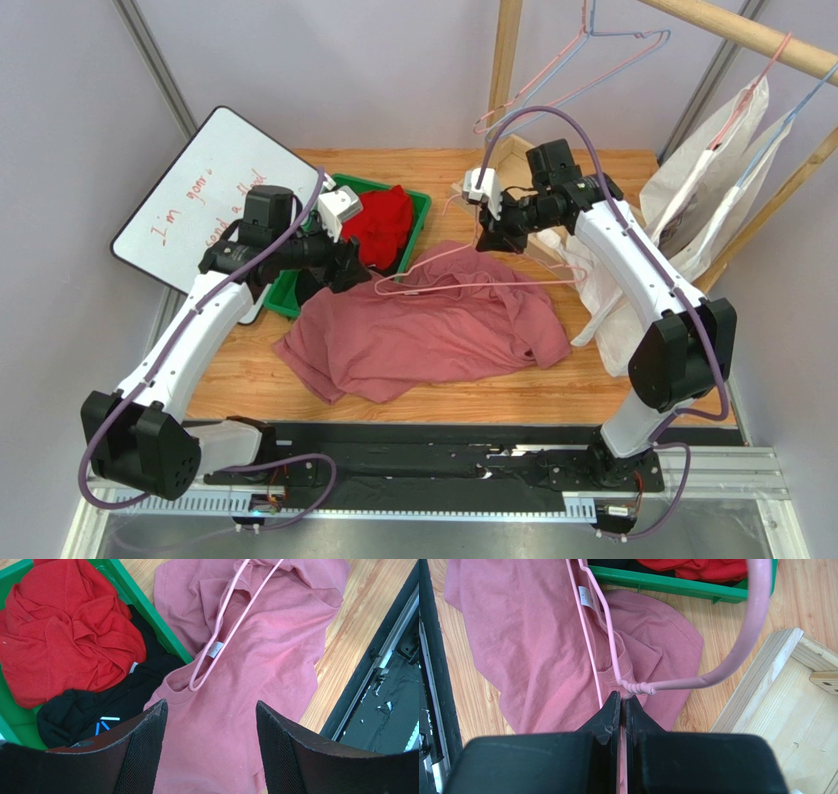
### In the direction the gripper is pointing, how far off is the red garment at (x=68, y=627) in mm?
147

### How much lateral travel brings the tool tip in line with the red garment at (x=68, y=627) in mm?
left 191

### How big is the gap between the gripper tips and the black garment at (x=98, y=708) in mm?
214

